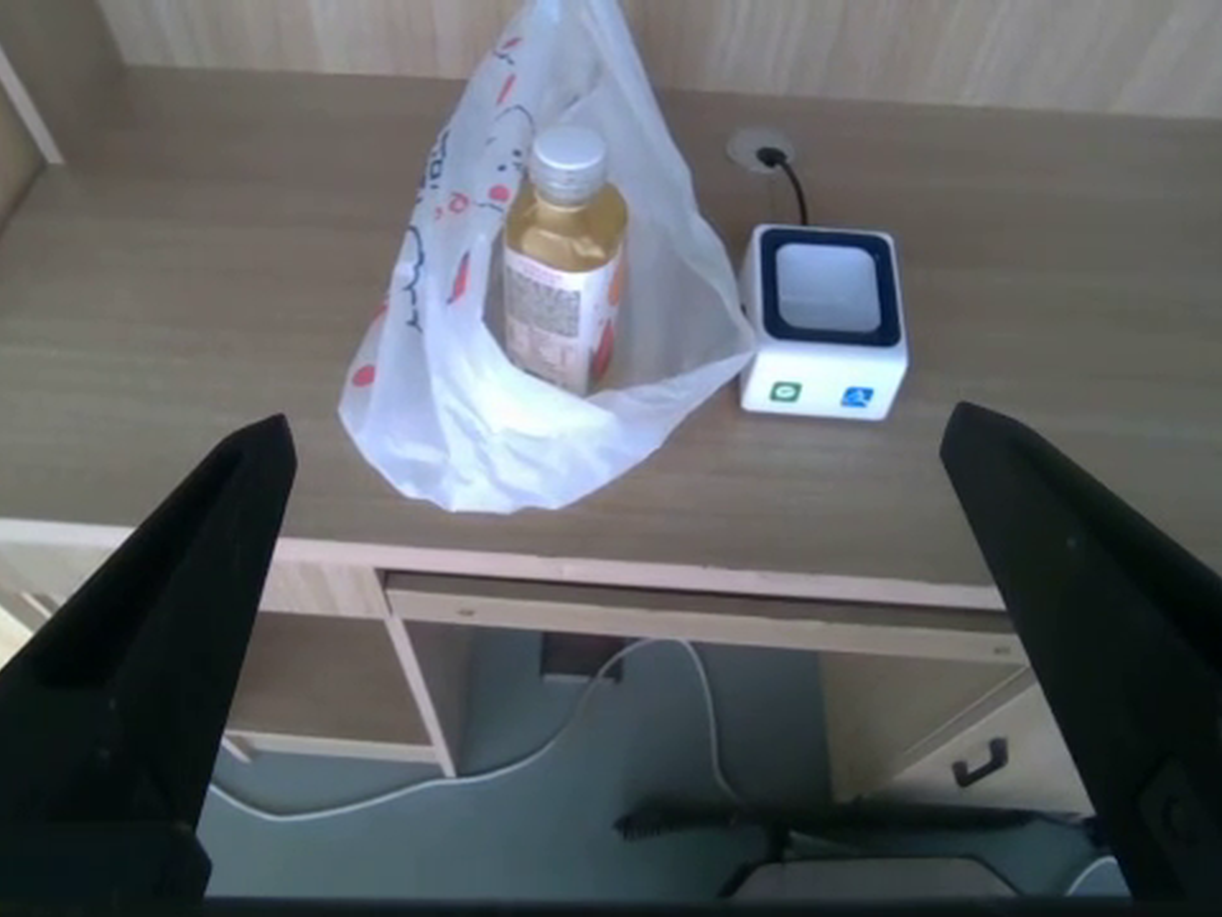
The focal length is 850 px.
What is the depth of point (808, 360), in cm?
50.6
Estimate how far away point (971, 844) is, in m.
1.076
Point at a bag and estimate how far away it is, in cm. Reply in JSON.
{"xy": [462, 419], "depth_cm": 44.2}
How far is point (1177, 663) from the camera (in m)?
0.081
